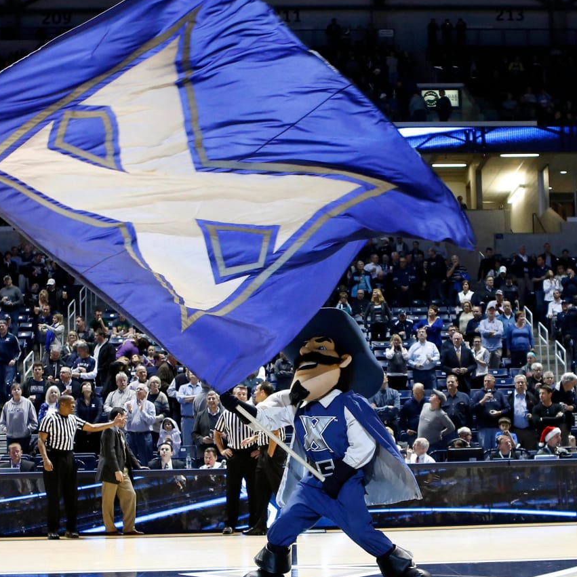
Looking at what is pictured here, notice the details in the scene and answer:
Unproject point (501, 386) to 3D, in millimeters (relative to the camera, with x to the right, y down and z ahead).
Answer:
(3604, 1655, 17893)

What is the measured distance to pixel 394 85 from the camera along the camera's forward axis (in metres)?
31.6

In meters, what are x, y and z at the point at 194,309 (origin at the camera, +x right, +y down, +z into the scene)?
(-0.54, 0.12, 6.07)

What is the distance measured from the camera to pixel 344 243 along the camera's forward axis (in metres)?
6.37

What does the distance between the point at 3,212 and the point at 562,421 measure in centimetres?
1160

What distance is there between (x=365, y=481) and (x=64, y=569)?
3.27 m

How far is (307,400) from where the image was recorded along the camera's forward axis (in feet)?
23.8

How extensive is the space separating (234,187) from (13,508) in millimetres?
8679

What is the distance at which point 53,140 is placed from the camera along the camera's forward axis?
6507mm

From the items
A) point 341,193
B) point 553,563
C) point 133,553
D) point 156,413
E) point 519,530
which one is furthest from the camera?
point 156,413

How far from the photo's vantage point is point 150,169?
6600 mm

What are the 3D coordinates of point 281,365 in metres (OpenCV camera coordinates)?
(-0.12, 1.28, 17.61)

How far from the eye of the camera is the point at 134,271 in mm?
6141

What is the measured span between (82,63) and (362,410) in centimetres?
293

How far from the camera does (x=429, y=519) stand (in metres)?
13.8

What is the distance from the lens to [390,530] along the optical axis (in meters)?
13.3

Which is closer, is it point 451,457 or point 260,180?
point 260,180

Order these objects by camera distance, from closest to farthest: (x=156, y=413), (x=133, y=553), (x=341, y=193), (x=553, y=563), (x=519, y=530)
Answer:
(x=341, y=193) → (x=553, y=563) → (x=133, y=553) → (x=519, y=530) → (x=156, y=413)

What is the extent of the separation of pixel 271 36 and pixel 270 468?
7336 mm

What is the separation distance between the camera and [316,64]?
681 cm

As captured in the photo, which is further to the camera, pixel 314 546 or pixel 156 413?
pixel 156 413

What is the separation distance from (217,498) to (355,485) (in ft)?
23.4

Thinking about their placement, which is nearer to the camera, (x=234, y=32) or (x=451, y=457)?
(x=234, y=32)
